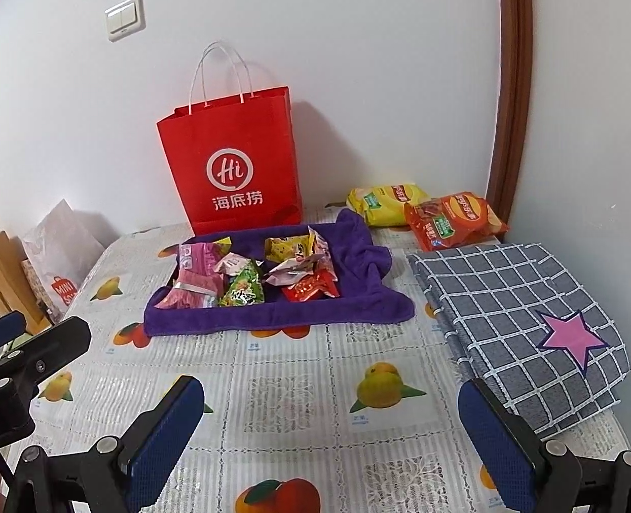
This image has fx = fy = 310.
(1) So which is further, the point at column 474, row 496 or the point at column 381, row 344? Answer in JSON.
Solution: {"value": "point at column 381, row 344"}
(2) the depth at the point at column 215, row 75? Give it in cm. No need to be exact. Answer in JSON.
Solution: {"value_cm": 53}
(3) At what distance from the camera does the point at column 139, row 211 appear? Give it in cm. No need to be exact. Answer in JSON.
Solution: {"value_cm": 69}
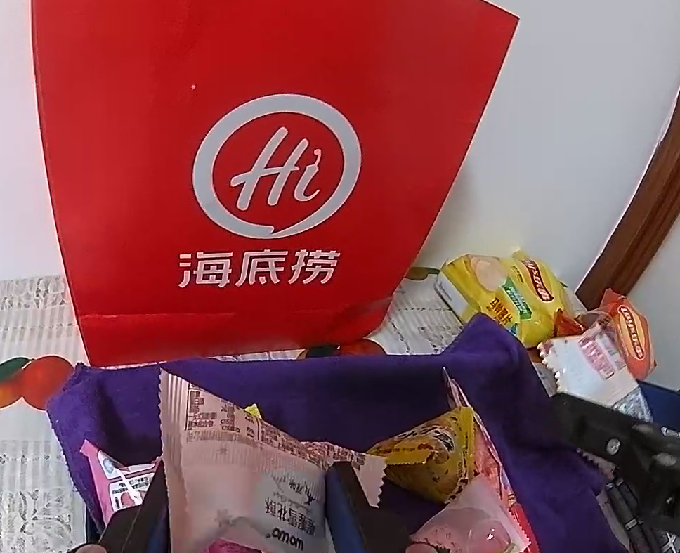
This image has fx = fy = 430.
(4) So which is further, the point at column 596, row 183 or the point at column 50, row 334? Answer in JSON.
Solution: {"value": "point at column 596, row 183"}
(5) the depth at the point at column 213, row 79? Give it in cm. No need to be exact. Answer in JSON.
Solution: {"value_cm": 16}
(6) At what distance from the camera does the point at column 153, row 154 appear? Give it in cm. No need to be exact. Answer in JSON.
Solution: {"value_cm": 18}
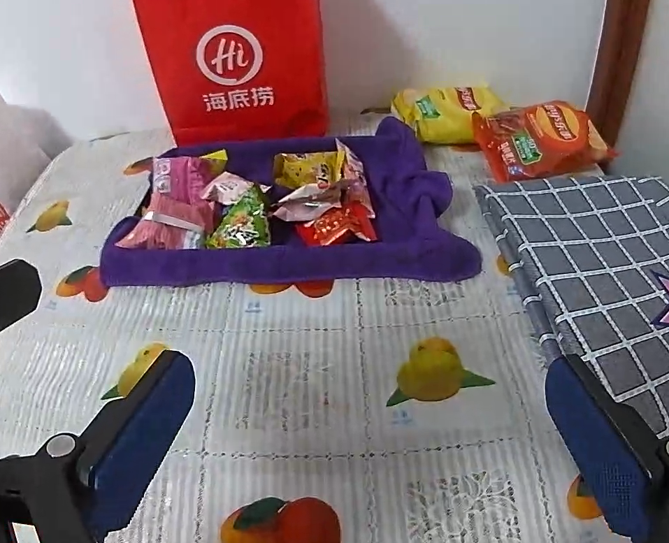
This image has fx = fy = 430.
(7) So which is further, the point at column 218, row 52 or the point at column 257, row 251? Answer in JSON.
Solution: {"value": "point at column 218, row 52"}
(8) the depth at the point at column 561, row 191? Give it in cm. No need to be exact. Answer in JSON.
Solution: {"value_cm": 44}
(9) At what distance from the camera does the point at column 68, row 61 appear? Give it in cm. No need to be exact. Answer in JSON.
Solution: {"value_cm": 57}
